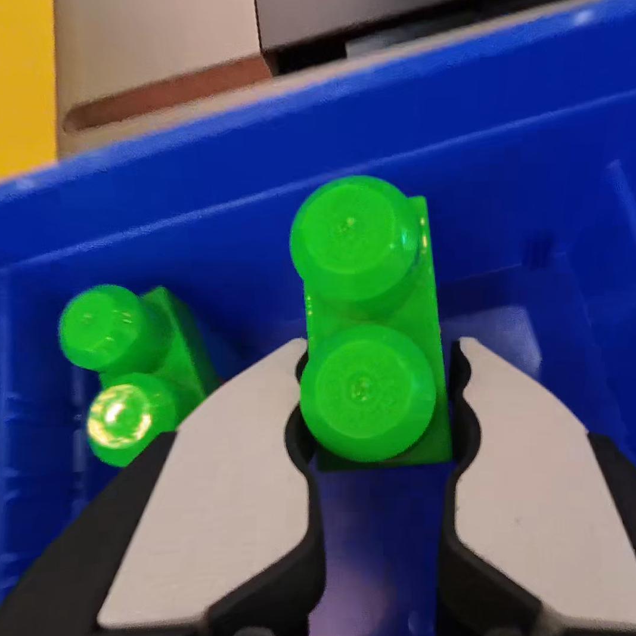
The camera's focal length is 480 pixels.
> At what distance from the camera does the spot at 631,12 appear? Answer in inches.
4.4 in.
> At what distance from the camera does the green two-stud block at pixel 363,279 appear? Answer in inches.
3.8 in.
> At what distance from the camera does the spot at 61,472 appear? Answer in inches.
6.4 in.
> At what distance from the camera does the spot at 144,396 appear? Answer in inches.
5.5 in.
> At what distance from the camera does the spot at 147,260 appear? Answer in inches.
6.8 in.
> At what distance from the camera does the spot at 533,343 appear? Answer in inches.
7.4 in.
